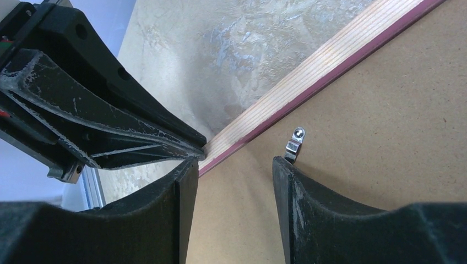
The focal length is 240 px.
the wood strip at x=390, y=16 along-axis offset from the gripper tips	3.0 cm
finger-to-small metal clip gap	3.6 cm
the wood strip at x=390, y=16 lateral offset from the fingertips	7.2 cm right
